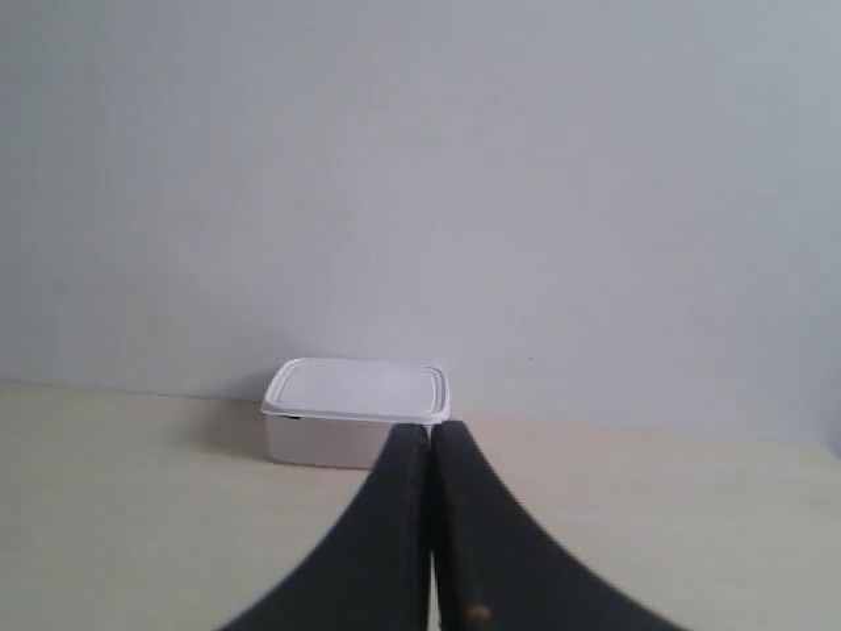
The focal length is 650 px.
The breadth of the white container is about 0.177 meters.
